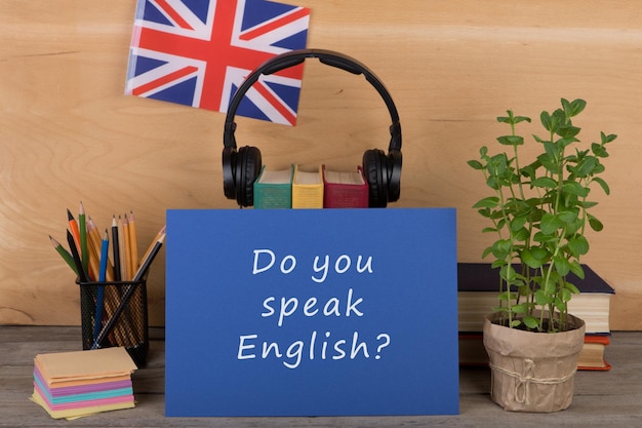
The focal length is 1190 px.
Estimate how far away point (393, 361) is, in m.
1.201
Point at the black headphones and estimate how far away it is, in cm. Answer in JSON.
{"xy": [251, 160], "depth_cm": 128.0}
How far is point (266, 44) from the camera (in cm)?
144.1
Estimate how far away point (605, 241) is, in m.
1.480
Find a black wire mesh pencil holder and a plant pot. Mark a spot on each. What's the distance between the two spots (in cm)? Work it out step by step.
Black wire mesh pencil holder: pixel (115, 316), depth ≈ 131.7 cm
Plant pot: pixel (532, 365), depth ≈ 118.4 cm
Offset across the image ≈ 44.1 cm
Depth offset = 131.7 - 118.4 = 13.3 cm
Total distance = √(offset across the image² + depth offset²) = √(44.1² + 13.3²) = 46.1 cm
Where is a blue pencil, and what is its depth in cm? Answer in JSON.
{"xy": [101, 290], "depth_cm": 132.6}
